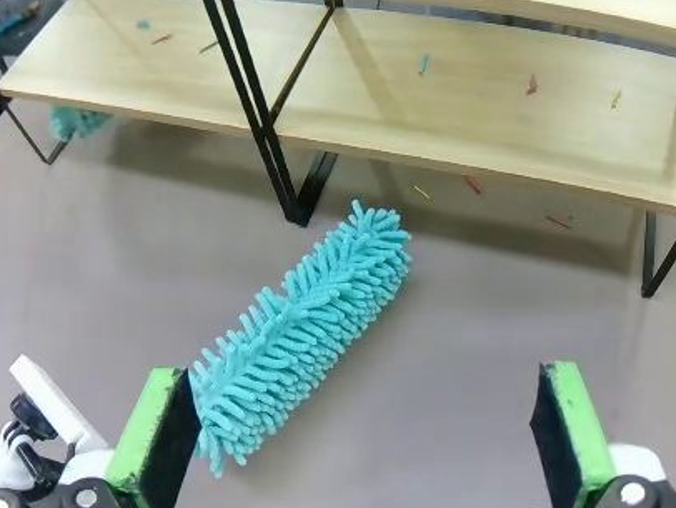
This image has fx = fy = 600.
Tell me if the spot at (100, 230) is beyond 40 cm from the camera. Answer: yes
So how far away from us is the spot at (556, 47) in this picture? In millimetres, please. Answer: ~563 mm
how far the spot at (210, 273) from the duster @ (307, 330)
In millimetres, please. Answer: ~218 mm
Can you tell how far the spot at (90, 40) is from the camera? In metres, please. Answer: ~0.689 m
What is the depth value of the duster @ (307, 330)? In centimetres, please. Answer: ~50.4 cm
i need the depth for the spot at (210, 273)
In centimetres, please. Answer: ~68.2 cm
